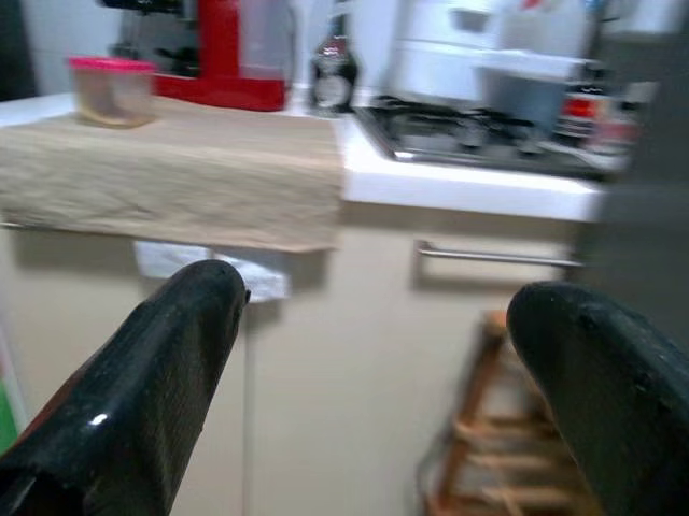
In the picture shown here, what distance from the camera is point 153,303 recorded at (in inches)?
2.91

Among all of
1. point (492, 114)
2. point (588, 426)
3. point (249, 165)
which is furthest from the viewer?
point (492, 114)

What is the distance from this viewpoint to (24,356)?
0.531 metres

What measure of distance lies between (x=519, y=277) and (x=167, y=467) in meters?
0.508

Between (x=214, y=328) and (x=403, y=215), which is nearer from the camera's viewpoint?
(x=214, y=328)

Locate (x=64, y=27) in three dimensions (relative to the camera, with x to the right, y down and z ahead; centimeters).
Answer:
(-53.2, -43.4, 83.6)

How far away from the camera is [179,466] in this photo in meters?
0.072

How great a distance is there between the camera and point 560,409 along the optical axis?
8.5 cm

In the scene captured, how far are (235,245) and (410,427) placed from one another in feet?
1.238

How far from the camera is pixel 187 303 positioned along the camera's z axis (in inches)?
3.01

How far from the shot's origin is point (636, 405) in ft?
0.210

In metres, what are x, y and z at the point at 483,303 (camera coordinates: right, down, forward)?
(0.174, 0.062, 0.531)

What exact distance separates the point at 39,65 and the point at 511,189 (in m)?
0.893

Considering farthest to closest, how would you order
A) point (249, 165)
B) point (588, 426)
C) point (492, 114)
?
point (492, 114) → point (249, 165) → point (588, 426)

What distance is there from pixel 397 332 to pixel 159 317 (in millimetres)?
494

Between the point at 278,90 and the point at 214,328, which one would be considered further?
the point at 278,90

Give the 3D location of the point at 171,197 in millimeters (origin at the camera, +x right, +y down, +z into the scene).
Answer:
(-166, -55, 427)

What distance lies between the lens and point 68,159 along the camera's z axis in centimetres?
40.7

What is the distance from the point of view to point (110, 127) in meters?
0.471

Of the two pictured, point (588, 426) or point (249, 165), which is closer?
point (588, 426)

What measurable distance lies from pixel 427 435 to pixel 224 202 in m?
0.450

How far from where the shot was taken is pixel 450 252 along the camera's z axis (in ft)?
1.598

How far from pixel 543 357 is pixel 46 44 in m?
1.061
